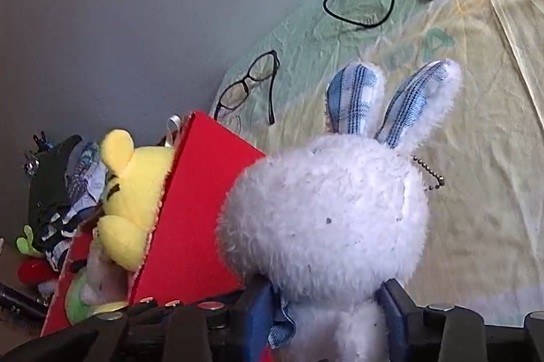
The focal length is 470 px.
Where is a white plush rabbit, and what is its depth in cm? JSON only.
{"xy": [330, 216], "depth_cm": 12.7}
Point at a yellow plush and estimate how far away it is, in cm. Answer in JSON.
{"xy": [138, 171], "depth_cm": 31.9}
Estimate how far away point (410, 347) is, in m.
0.093
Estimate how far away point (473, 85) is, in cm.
33.4
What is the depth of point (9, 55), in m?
0.886
